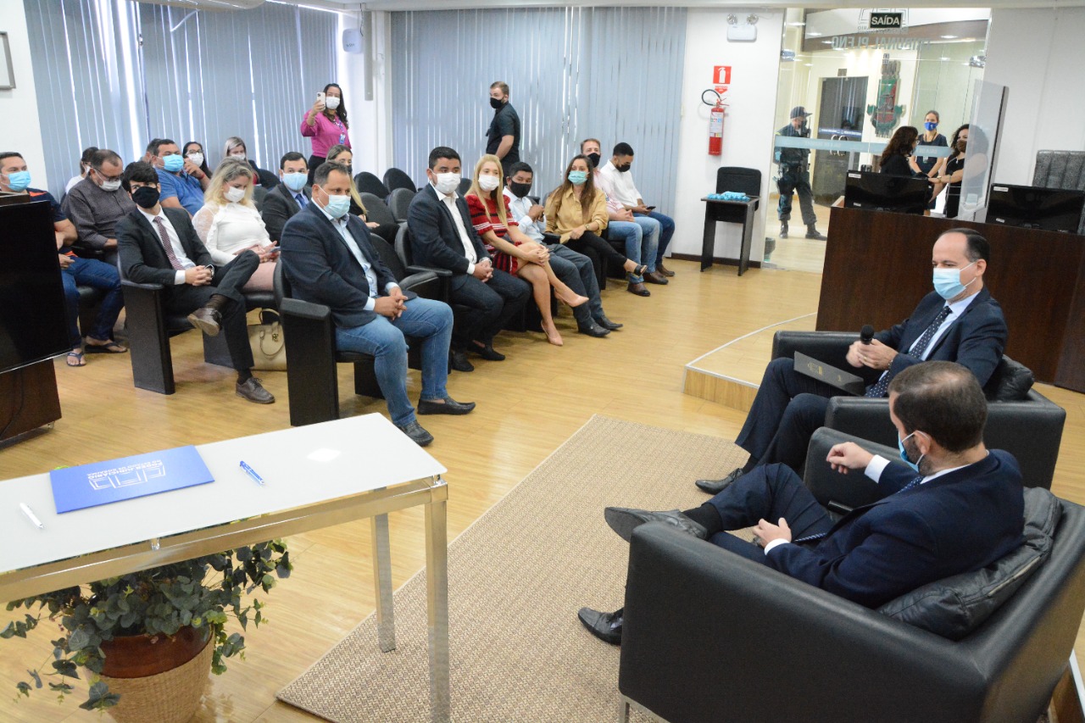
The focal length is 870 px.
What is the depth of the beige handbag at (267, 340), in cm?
512.9
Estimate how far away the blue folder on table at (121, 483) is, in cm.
204.3
